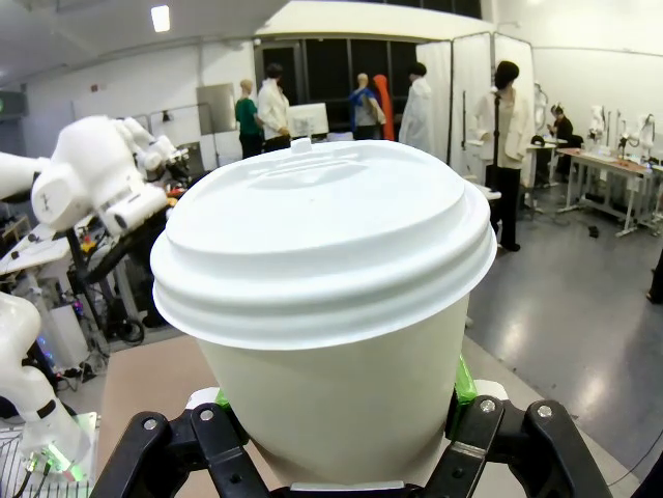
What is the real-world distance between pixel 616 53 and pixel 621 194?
214.6 cm

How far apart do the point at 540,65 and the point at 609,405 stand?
6.012 meters

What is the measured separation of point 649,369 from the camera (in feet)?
5.713

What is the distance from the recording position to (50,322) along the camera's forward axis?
1953 millimetres

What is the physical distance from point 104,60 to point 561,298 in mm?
6944

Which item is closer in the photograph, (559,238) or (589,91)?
(559,238)

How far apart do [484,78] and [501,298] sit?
2913 mm

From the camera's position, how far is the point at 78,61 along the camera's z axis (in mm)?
4446

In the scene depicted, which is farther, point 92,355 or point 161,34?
point 161,34

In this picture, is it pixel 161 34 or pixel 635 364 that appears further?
pixel 161 34

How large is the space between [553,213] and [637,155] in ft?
4.915

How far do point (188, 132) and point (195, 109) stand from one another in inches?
16.28

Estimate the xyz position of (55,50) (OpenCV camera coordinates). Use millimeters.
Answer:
(-3608, -2700, 3400)

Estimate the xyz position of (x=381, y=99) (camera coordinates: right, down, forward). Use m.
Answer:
(0.801, -2.542, 5.669)

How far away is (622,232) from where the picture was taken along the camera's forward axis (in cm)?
357.9

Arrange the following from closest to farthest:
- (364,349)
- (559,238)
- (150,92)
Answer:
1. (364,349)
2. (559,238)
3. (150,92)

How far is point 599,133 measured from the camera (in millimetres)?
3854

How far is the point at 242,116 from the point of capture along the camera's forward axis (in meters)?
4.598

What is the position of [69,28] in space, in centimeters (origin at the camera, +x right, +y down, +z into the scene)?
(-290.4, -253.5, 286.8)

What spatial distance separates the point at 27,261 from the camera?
5.670 feet

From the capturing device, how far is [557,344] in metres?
2.176

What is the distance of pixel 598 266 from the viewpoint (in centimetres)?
304.5

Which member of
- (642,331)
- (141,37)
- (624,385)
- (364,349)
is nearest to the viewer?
(364,349)
